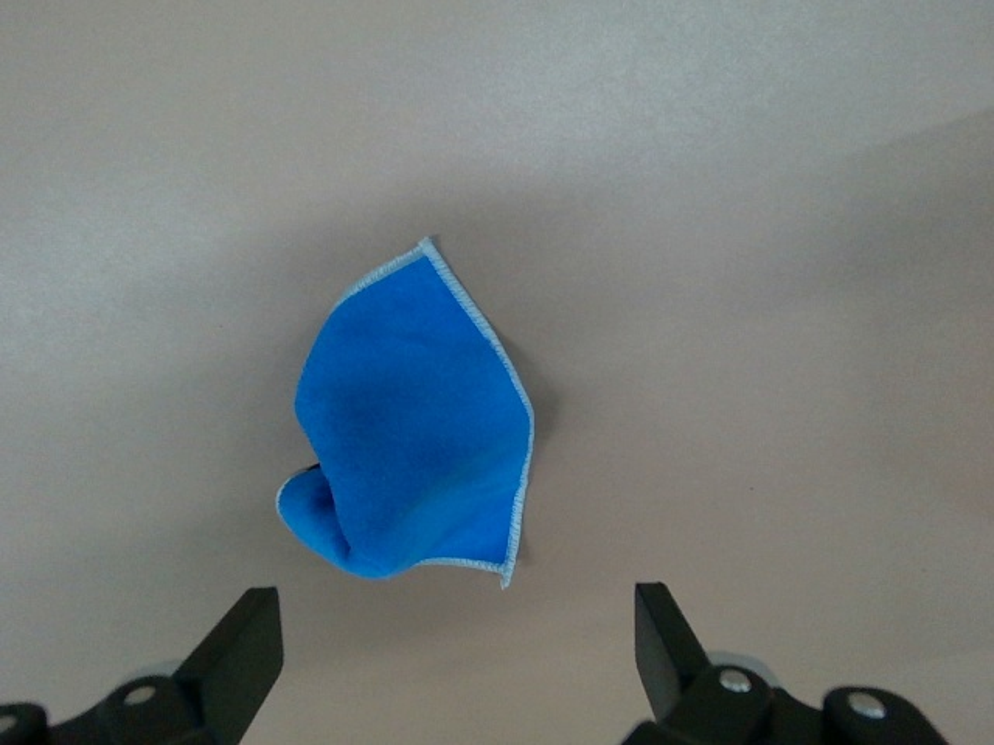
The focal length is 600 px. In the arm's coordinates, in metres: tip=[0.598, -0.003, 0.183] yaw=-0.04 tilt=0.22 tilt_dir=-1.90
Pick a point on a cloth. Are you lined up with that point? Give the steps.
Cloth: pixel (415, 415)
Going straight down, the gripper lands at: (497, 379)
Error right in the image: about -0.042 m
Error up in the image: about -0.012 m
Image right, in the arm's axes = (cos(yaw), sin(yaw)) = (cos(-0.04), sin(-0.04)) = (0.999, -0.040)
Image up, in the arm's axes = (-sin(yaw), cos(yaw)) = (0.040, 0.999)
Move = error right * image right + error up * image up = -0.042 * (0.999, -0.040) + (-0.012) * (0.040, 0.999) = (-0.042, -0.010) m
Target = tip + move = (0.598, -0.003) + (-0.042, -0.010) = (0.556, -0.013) m
Length of the move = sqrt((-0.042)^2 + (-0.010)^2) = 0.043 m
Lined up (within 0.02 m)? 0.043 >= 0.02, so no
